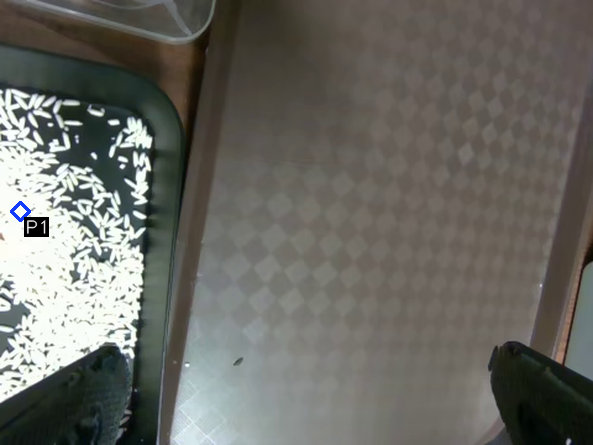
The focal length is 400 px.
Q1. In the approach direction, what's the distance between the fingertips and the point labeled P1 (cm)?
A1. 8.4

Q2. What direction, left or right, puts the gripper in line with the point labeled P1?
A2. left

